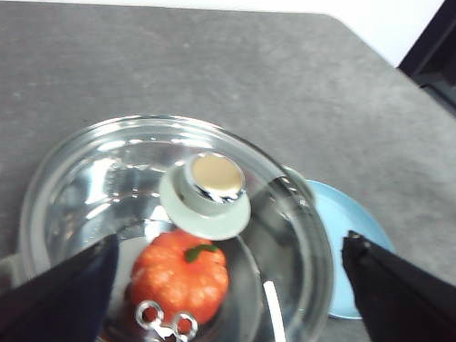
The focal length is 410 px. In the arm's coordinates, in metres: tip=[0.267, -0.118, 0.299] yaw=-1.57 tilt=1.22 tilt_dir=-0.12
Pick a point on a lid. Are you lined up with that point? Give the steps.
Lid: pixel (222, 287)
Where the gripper would land if lowered vertically: below the picture
Gap right in the picture ~ 0.051 m
Gap up in the picture ~ 0.099 m
Picture right, in the arm's axes = (cos(yaw), sin(yaw)) = (cos(-1.57), sin(-1.57)) = (0.001, -1.000)
Picture up, in the arm's axes = (-sin(yaw), cos(yaw)) = (1.000, 0.001)
Move = gap right * picture right + gap up * picture up = 0.051 * (0.001, -1.000) + 0.099 * (1.000, 0.001) = (0.099, -0.051) m
Goal = tip + move = (0.267, -0.118) + (0.099, -0.051) = (0.366, -0.169) m
Length of the move = sqrt(0.099**2 + (-0.051)**2) = 0.111 m
Lined up (within 0.02 m)? 0.111 >= 0.02, so no
